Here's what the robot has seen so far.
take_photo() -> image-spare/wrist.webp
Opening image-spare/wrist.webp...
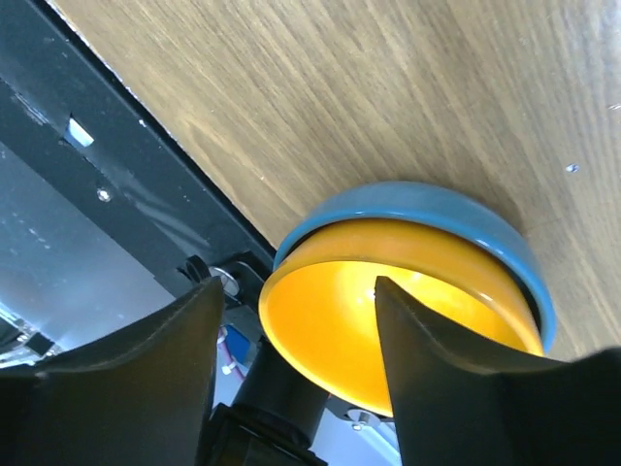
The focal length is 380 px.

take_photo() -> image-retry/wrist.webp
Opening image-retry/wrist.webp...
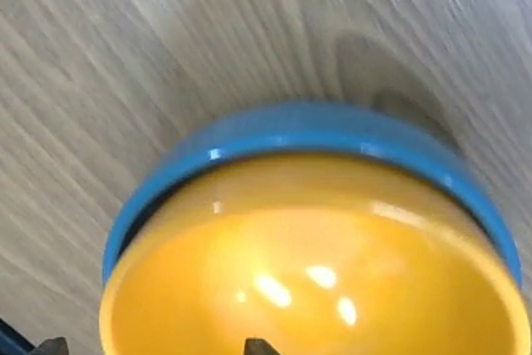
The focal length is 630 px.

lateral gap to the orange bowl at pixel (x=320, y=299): 55 mm to the right
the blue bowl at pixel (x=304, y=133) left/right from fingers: 36 mm to the right
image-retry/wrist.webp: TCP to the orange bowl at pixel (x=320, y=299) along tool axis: 50 mm
